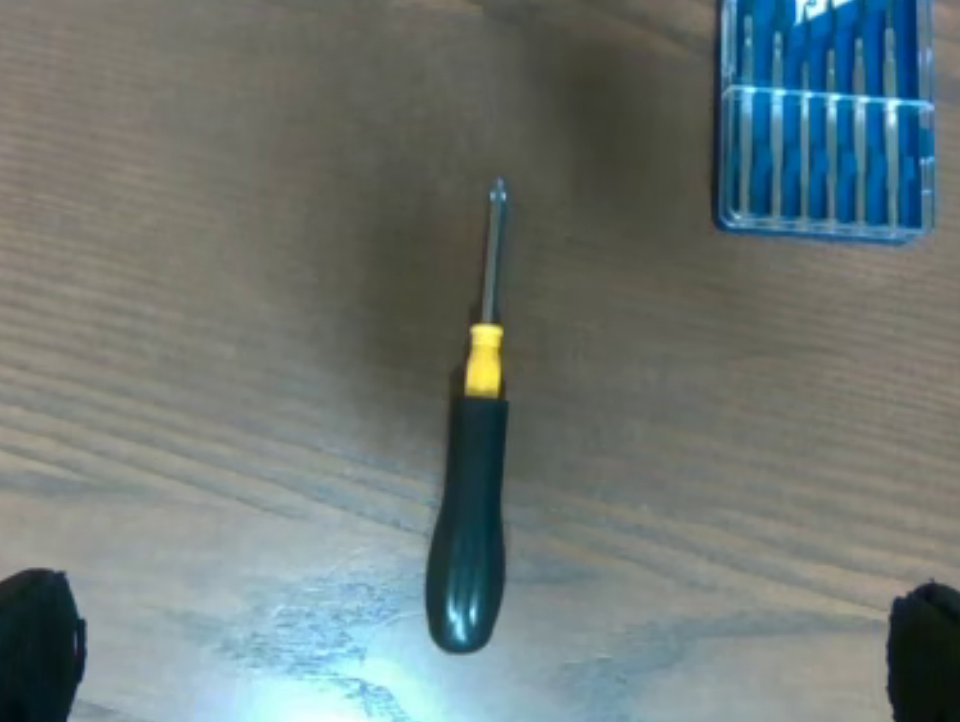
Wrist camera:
How far sideways must you move the gripper to be aligned with the bit case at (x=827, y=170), in centimeters? A rough figure will do. Write numbers in words. -> right by eleven centimetres
If the end effector travels 30 centimetres straight along where it's pointed, does it stop short of the bit case? Reply YES or NO. -> NO
